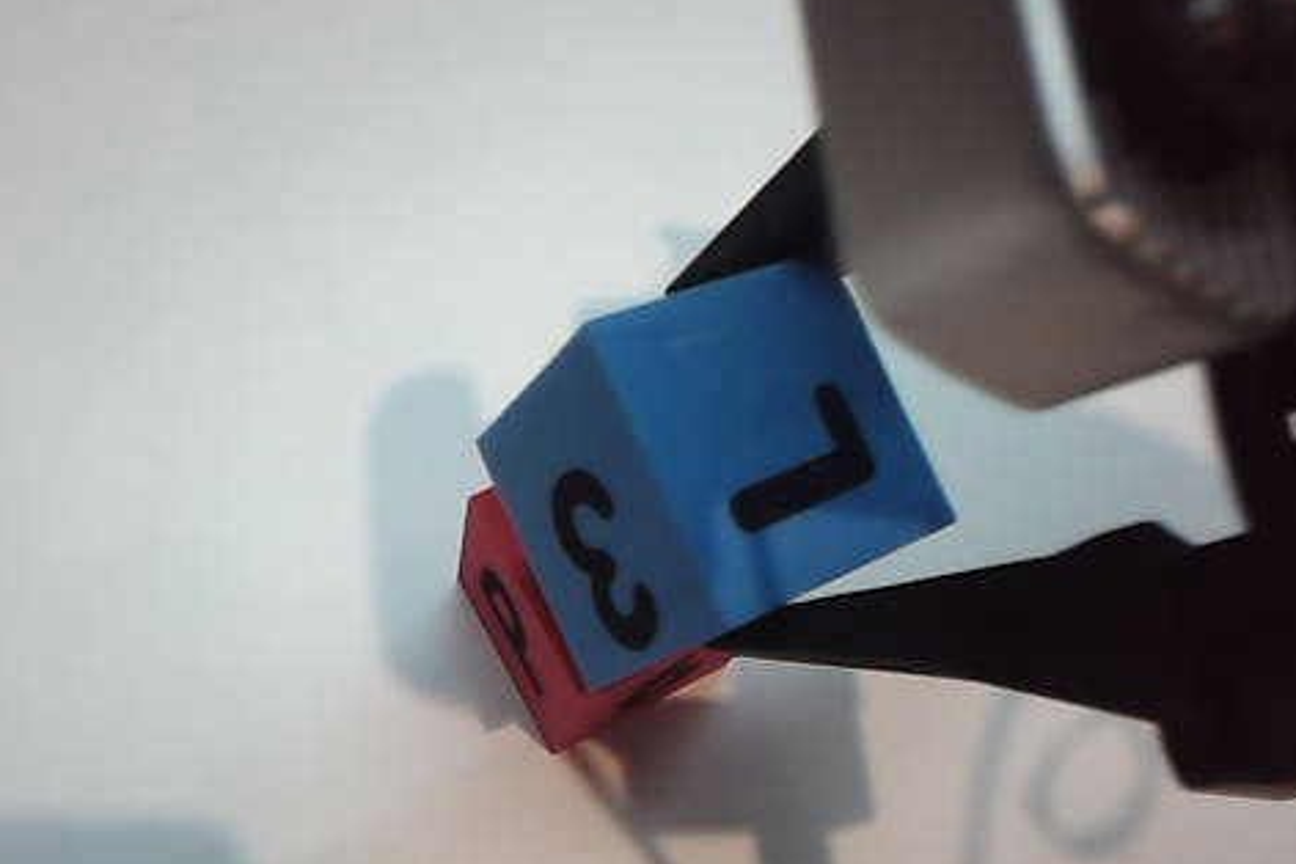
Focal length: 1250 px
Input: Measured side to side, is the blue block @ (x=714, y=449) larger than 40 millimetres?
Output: yes
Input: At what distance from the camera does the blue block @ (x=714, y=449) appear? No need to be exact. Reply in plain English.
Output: The camera sees the blue block @ (x=714, y=449) at a depth of 191 millimetres.
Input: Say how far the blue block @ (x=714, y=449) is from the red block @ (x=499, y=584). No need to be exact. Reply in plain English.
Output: The Euclidean distance from the blue block @ (x=714, y=449) to the red block @ (x=499, y=584) measures 95 millimetres.
